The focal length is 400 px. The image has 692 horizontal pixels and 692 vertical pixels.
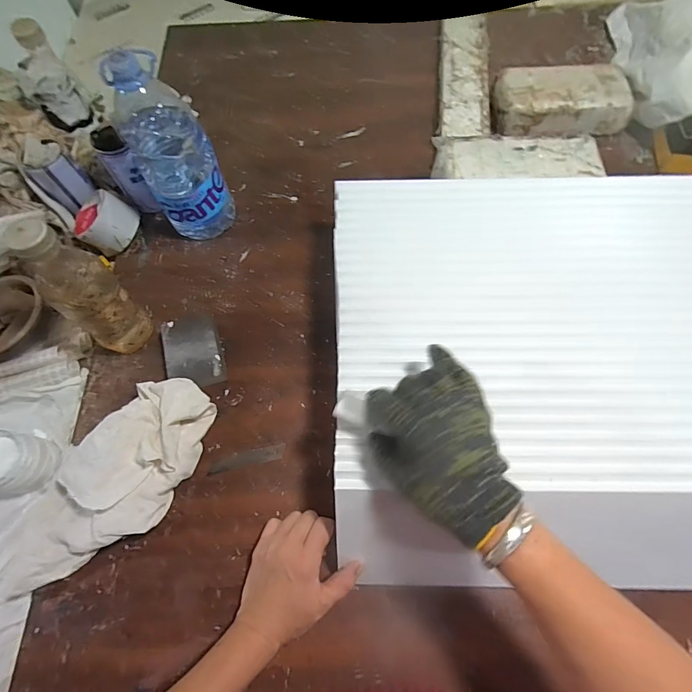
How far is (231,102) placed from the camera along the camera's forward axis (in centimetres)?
80.7

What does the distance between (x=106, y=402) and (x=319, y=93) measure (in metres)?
0.702

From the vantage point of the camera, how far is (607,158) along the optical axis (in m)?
0.699

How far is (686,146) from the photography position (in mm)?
635

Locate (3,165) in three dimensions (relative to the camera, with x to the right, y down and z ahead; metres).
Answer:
(-0.575, -0.303, 0.671)

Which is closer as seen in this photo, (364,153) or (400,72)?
(364,153)

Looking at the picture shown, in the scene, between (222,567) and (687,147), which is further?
(687,147)

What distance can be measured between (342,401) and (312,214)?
0.395 metres

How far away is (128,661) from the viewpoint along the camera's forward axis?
0.443 meters

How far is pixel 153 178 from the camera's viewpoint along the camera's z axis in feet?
1.883

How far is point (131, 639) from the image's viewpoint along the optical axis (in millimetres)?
450

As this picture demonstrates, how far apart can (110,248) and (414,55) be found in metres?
0.721

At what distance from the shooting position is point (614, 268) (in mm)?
501

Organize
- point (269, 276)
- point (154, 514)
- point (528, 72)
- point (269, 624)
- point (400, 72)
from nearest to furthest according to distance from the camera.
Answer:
point (269, 624) < point (154, 514) < point (269, 276) < point (528, 72) < point (400, 72)

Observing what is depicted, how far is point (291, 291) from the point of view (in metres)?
0.612

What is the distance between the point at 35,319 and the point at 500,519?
2.189ft

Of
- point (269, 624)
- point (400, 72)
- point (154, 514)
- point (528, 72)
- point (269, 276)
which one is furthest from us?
point (400, 72)

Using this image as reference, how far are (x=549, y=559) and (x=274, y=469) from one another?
0.325 m

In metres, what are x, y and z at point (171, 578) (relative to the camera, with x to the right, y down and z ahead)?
(-0.203, 0.270, 0.465)

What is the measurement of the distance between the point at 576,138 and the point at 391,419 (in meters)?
0.520

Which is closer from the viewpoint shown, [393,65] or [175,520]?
[175,520]

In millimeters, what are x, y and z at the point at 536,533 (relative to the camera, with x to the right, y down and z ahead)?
(141, 139, 296)

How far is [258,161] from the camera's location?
0.731m
